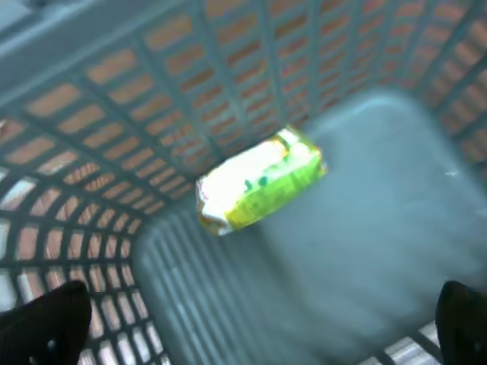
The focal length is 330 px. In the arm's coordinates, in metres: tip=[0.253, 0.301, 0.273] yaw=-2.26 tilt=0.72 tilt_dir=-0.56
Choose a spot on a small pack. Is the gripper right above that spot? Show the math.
Small pack: at (259, 181)
Where the gripper would land: (283, 278)
Error right in the image ≈ -0.020 m
Error up in the image ≈ 0.089 m
Image right, in the arm's axes = (cos(yaw), sin(yaw)) = (cos(-2.26), sin(-2.26)) = (-0.636, -0.772)
Image up, in the arm's axes = (-sin(yaw), cos(yaw)) = (0.772, -0.636)
Move = error right × image right + error up × image up = -0.020 × (-0.636, -0.772) + 0.089 × (0.772, -0.636) = (0.081, -0.041) m
Target = tip + move = (0.253, 0.301) + (0.081, -0.041) = (0.334, 0.260) m
Length of the move = √(0.081² + (-0.041)²) = 0.091 m
Lined up (within 0.02 m)? 0.091 ≥ 0.02, so no
